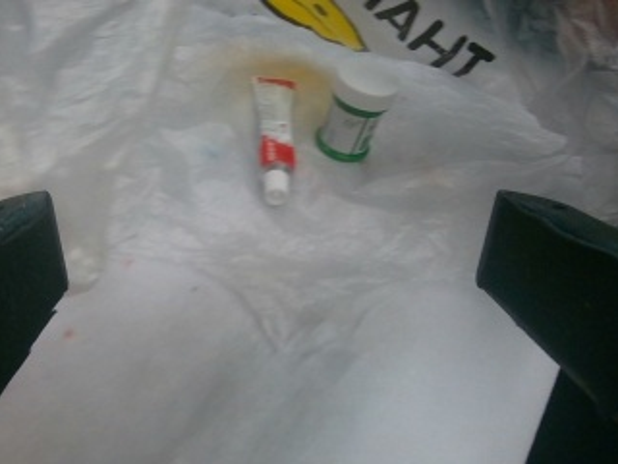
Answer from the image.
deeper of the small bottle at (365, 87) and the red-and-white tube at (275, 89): red-and-white tube
